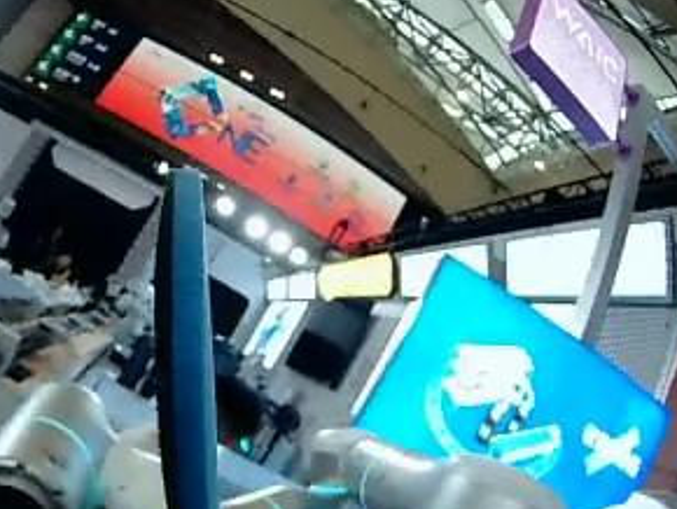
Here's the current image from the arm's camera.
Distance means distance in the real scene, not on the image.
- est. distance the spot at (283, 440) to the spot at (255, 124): 3.99 meters
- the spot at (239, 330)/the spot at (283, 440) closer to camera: the spot at (283, 440)
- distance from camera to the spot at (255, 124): 6.38 meters
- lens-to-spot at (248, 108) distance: 6.37 meters
